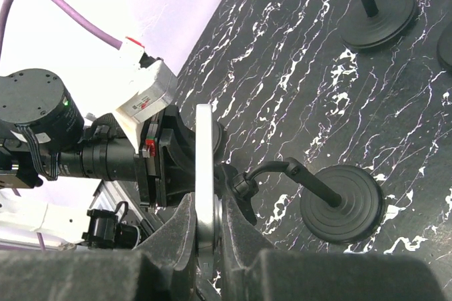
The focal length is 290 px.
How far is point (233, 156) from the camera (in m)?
0.584
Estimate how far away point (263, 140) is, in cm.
54.5
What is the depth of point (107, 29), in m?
0.768
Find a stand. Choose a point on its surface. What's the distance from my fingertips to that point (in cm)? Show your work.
Where the fingertips would meet: at (211, 201), depth ≈ 14.9 cm
Stand: at (377, 21), depth ≈ 45.0 cm
Ahead = object depth - fingertip depth = 45.0 - 14.9 = 30.1 cm
Right of the fingertips ≈ 25.9 cm
Down from the fingertips ≈ -24.3 cm
Total distance = √(ahead² + right² + down²) = √(30.1² + 25.9² + (-24.3)²) = 46.6 cm
